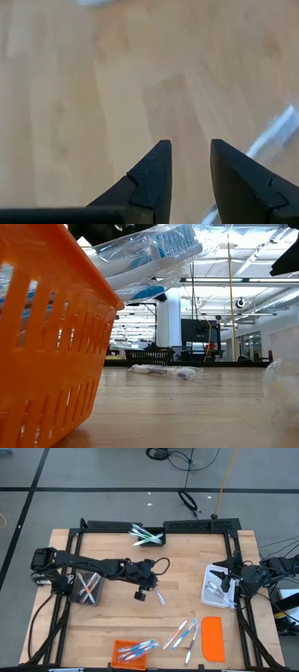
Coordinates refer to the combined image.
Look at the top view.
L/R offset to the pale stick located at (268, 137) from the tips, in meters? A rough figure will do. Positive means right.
0.08
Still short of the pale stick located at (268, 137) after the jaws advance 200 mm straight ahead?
Nope
